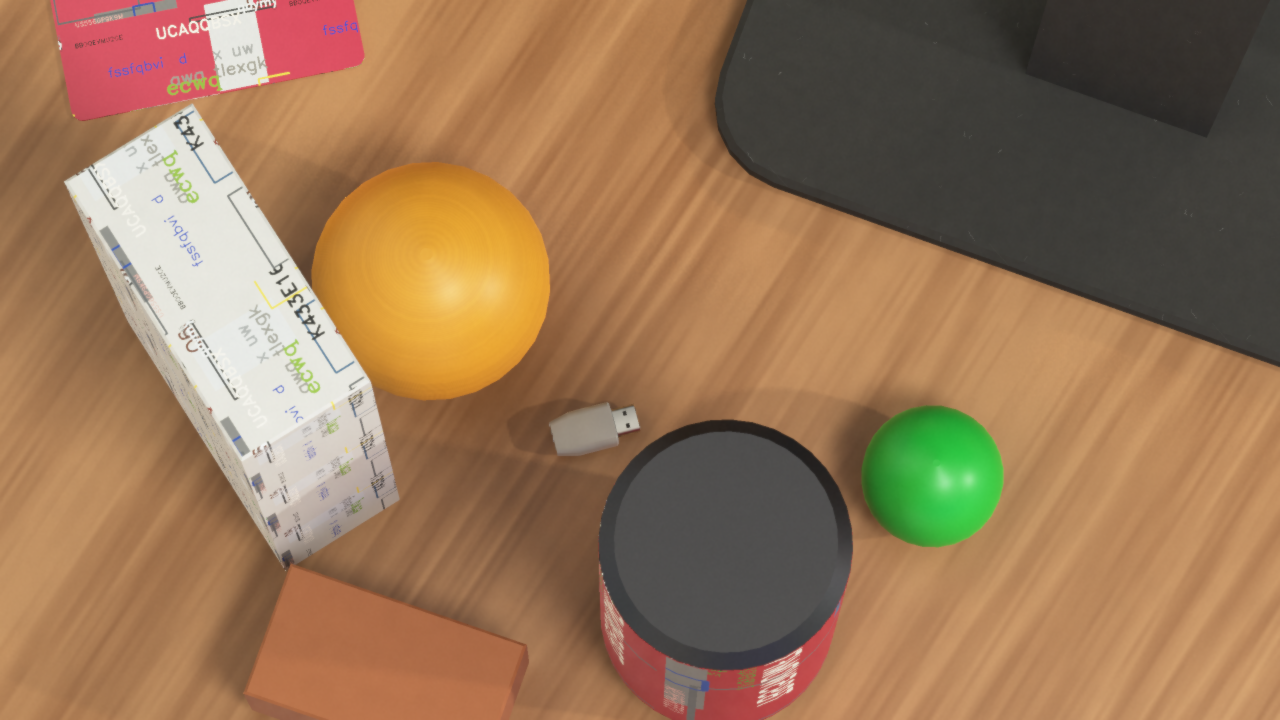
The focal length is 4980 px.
how far away is the box at (x=238, y=335) from the camera in this shot
Give it in m. Leave out the unit.
=> 1.25
Using depth, how far is the ball at (x=932, y=476) from the plug at (x=593, y=428) (m)? Leave out the unit.
=> 0.10
I'd like the distance from the camera to the ball at (x=932, y=476). Give it in m. Leave out the unit.
=> 1.37
From this vantage point, how far off is point (x=1226, y=112) (m)? Leave out the unit.
=> 1.43
Measure the straight-line distance from point (x=958, y=195) to point (x=1064, y=278). Give it in m. Leave out the unit.
=> 0.04
What's the as-the-crow-flies distance from the box at (x=238, y=335) to the can at (x=722, y=571) (m)? Leave out the unit.
=> 0.14
How far away from the viewer does the plug at (x=593, y=428) sit (m)? Leave out the unit.
=> 1.41
What's the camera depth reading for the can at (x=722, y=571) (m)? Leave out the unit.
=> 1.29
